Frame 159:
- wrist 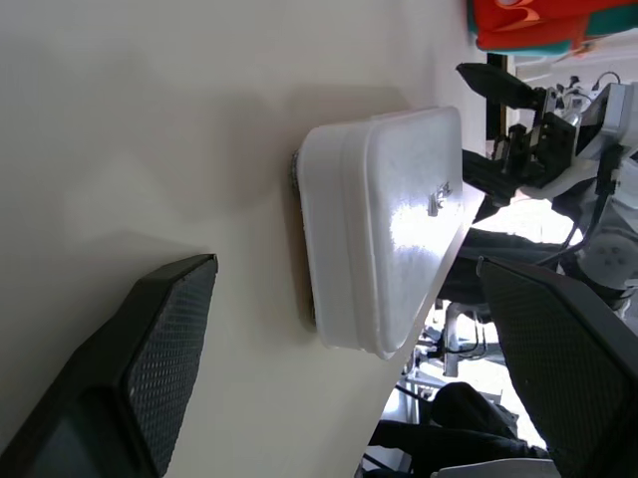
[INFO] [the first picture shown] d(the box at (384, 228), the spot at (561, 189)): 226 mm
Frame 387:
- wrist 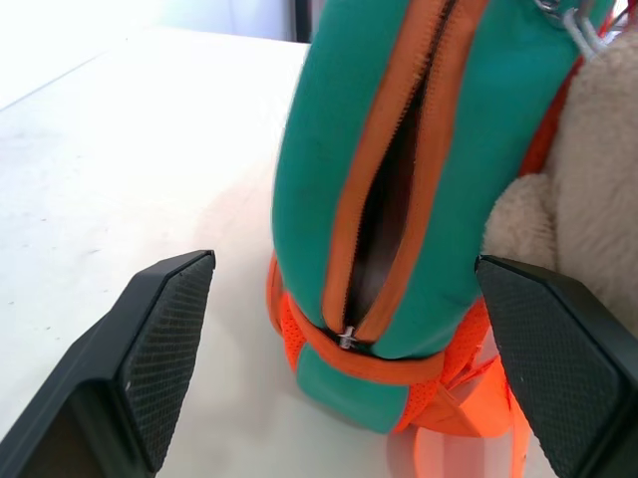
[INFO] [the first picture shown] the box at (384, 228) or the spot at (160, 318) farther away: the box at (384, 228)
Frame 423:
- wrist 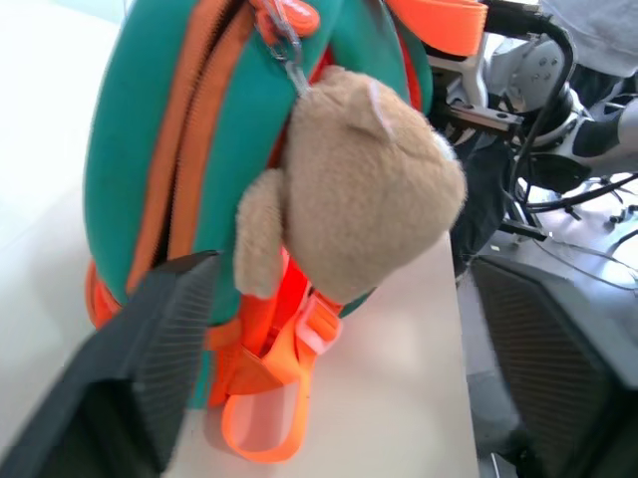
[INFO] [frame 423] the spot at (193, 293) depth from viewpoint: 83 mm
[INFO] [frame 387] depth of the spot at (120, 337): 63 mm
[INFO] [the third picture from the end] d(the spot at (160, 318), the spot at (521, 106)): 338 mm
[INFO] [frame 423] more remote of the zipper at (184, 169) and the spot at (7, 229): the spot at (7, 229)
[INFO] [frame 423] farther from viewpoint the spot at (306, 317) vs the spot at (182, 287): the spot at (306, 317)
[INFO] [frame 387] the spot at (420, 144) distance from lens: 94 mm
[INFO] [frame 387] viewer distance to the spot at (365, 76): 88 mm
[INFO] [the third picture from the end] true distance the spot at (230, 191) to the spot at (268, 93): 34 mm
